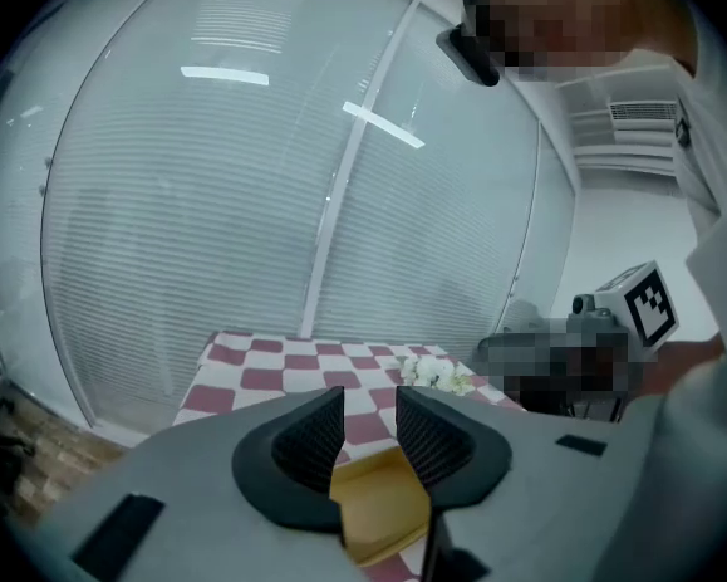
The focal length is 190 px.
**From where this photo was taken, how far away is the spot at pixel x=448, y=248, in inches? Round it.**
It's roughly 28 in from the lens.

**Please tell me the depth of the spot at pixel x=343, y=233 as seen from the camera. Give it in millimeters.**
Estimated at 555 mm.

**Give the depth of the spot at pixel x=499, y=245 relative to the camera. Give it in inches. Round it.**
It's 32 in away.

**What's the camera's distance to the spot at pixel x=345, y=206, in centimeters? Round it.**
53 cm.

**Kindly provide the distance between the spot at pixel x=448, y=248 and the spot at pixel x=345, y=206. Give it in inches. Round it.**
It's about 17 in.

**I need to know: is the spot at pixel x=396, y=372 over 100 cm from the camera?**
no

